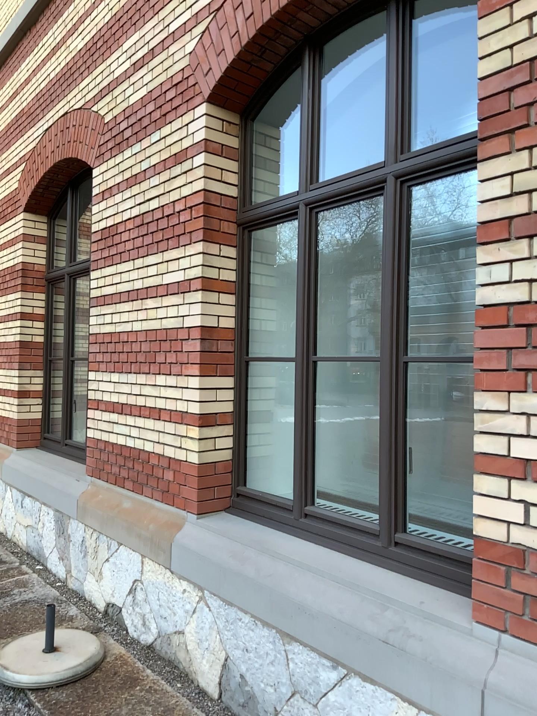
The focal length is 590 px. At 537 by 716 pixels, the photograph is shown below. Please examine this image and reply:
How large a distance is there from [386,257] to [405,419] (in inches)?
28.3

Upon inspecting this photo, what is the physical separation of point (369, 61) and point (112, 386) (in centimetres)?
270

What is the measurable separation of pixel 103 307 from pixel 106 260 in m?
0.36

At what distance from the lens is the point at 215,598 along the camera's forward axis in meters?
3.01

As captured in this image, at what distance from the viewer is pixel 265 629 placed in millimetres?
2701

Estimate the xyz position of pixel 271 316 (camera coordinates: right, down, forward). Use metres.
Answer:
(0.02, -0.22, 3.76)

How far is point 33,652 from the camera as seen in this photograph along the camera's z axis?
129 inches

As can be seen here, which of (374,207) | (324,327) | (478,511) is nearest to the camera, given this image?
(478,511)

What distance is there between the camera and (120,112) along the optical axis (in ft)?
14.1

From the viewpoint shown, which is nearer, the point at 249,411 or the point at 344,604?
the point at 344,604

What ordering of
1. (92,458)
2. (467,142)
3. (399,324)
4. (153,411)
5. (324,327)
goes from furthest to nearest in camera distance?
(92,458) → (153,411) → (324,327) → (399,324) → (467,142)

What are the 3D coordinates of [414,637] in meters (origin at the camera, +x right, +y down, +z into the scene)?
(0.51, 1.00, 2.07)

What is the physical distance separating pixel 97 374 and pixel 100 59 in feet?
8.04

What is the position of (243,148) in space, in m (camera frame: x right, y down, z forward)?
(-0.14, -1.20, 3.53)

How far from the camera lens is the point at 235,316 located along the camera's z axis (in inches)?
137

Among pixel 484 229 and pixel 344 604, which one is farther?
pixel 344 604

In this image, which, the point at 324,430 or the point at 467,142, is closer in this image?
the point at 467,142

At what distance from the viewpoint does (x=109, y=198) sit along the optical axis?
175 inches

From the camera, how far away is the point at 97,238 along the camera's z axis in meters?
4.70

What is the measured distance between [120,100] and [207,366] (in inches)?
87.7

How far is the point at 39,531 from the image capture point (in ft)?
15.9

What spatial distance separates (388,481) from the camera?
2.56 metres

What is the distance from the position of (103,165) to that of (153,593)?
311 centimetres
